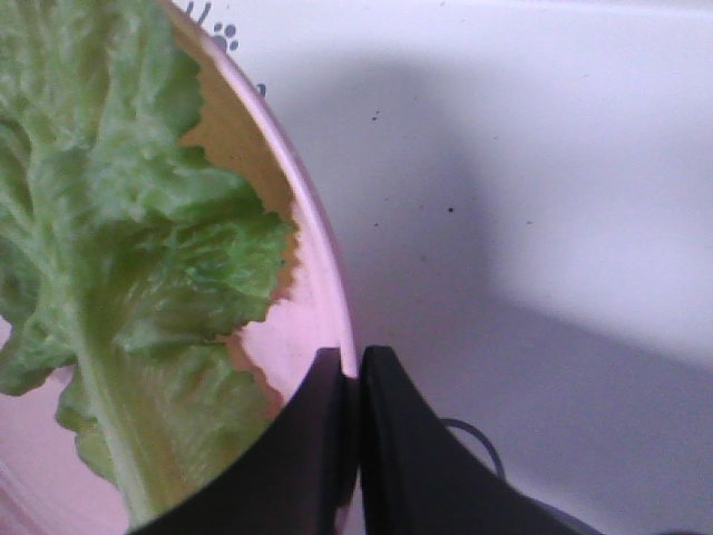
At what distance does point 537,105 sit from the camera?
193 millimetres

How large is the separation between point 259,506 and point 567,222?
147 millimetres

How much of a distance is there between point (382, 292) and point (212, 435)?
0.292ft

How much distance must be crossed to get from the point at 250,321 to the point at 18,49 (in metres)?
0.083

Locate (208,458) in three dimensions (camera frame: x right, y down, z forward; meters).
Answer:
(-0.035, 0.050, 0.133)

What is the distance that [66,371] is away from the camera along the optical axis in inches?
6.50

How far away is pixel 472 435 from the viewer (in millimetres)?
182

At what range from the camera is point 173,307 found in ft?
0.448

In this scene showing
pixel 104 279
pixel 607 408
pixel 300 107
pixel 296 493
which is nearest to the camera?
pixel 296 493

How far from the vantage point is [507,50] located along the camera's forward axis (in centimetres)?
20.2

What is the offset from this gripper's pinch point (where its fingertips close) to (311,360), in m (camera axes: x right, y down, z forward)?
(-0.011, -0.003, 0.017)

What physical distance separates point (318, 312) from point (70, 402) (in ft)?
0.240

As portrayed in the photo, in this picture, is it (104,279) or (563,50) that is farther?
(563,50)

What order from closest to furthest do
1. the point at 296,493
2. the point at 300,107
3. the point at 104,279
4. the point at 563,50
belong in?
the point at 296,493
the point at 104,279
the point at 563,50
the point at 300,107

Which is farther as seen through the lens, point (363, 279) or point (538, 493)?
point (363, 279)

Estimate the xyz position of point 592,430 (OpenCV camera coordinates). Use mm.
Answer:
(71, 54, 167)

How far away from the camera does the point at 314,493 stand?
6.6cm

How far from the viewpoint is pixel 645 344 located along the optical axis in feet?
0.540

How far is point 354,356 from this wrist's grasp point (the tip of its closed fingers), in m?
0.011

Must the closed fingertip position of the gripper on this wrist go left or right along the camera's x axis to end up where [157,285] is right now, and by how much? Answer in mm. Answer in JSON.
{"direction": "left", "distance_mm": 49}

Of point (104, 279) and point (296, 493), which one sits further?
point (104, 279)

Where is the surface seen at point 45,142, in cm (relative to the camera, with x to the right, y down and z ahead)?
(-7.4, -2.6, 13.2)

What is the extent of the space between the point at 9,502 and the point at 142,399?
0.093 meters

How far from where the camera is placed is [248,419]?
13.6 cm

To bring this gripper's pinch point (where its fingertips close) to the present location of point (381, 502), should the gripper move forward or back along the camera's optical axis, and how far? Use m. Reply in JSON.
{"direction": "back", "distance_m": 0.041}

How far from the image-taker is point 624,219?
0.173m

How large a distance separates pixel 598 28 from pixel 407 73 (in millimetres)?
69
